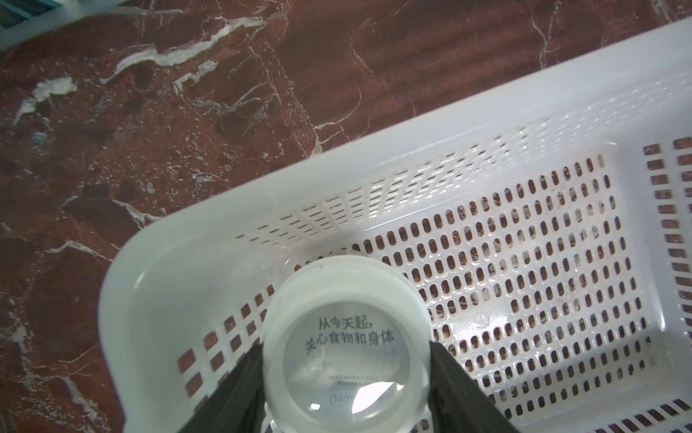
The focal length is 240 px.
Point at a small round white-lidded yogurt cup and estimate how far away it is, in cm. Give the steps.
Pixel: (346, 356)
Opposite edges: (262, 343), (430, 343)
Size in pixels = 430 - 262 = 168 px
Physical size ≈ 6.0 cm
Distance = focal length × physical size / size in pixels = 240 × 6.0 / 168 = 8.6 cm
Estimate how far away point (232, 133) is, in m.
0.188
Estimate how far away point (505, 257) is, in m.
0.189
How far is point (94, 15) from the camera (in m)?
0.183
